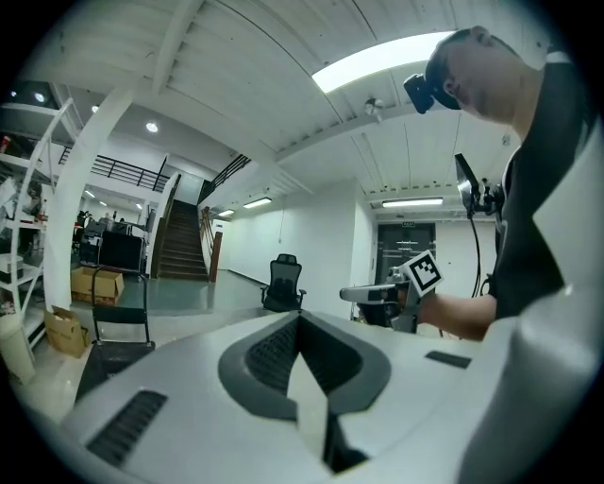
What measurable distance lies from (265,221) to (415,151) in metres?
3.935

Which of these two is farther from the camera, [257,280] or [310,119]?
[257,280]

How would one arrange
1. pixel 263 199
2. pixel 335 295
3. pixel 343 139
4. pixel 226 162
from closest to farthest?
pixel 343 139 → pixel 335 295 → pixel 263 199 → pixel 226 162

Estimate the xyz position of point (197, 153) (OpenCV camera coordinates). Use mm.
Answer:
(-4933, -4202, 5357)

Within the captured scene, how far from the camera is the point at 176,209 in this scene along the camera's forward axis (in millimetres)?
4818

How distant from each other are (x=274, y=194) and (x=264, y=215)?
2.527ft

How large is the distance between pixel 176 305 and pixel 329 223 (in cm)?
293.9

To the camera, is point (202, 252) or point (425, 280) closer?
point (425, 280)

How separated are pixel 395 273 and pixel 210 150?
27.713 ft

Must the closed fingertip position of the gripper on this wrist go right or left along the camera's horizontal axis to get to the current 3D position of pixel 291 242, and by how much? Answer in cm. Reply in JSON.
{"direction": "left", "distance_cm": 23.2}

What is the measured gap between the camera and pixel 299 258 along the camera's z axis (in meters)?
3.195

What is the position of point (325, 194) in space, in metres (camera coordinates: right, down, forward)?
(0.547, -1.032, 3.043)

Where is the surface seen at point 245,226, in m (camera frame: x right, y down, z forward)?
(-1.974, -0.525, 4.971)

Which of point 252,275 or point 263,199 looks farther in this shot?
point 252,275

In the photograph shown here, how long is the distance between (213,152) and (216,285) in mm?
6556

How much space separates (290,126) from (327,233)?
1.990 metres

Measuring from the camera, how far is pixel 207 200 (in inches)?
197.03

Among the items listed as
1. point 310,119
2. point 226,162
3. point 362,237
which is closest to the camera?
point 310,119

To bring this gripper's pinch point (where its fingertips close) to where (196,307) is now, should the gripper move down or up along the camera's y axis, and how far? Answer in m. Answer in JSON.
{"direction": "down", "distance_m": 0.888}

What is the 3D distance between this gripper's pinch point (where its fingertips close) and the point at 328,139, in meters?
2.051

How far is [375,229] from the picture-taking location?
4222 millimetres

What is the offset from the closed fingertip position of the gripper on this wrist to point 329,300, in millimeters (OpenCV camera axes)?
(547, 1063, 2433)

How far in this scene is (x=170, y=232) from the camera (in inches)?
141.91

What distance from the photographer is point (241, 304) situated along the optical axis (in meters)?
2.179

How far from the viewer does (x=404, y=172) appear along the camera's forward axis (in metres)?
2.122

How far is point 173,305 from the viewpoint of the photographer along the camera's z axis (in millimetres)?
1453

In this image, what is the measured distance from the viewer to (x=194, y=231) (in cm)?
444.6
